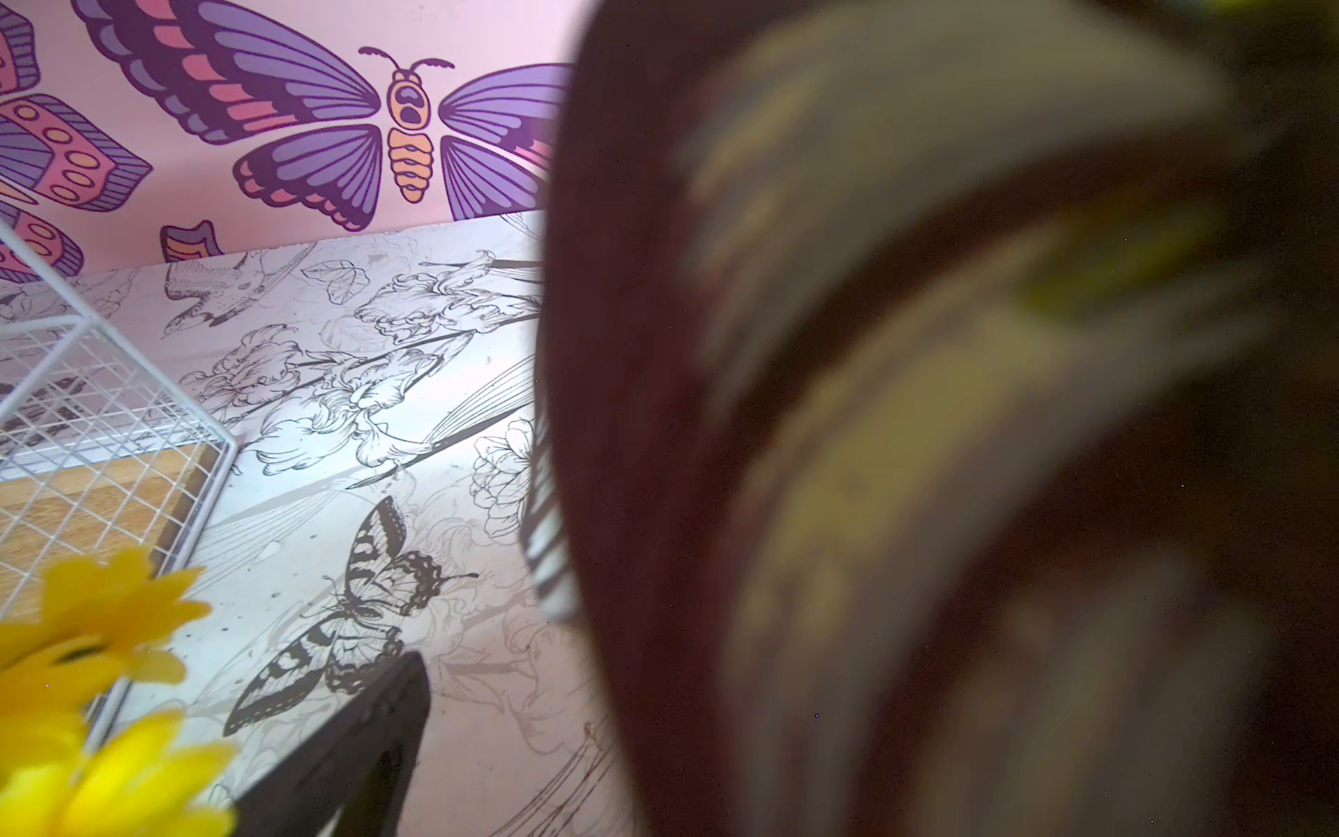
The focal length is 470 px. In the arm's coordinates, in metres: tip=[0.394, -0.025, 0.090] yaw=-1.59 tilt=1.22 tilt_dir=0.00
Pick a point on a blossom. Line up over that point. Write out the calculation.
Blossom: pixel (499, 486)
Where the gripper would land: (677, 760)
Error right in the picture ≈ -0.082 m
Error up in the picture ≈ 0.100 m
Picture right, in the arm's axes = (cos(yaw), sin(yaw)) = (cos(-1.59), sin(-1.59)) = (-0.019, -1.000)
Picture up, in the arm's axes = (-sin(yaw), cos(yaw)) = (1.000, -0.019)
Move = error right × picture right + error up × picture up = -0.082 × (-0.019, -1.000) + 0.100 × (1.000, -0.019) = (0.102, 0.080) m
Goal = tip + move = (0.394, -0.025) + (0.102, 0.080) = (0.496, 0.055) m
Distance to move = √(0.102² + 0.080²) = 0.130 m
Already lined up (within 0.02 m)? 0.130 ≥ 0.02, so no
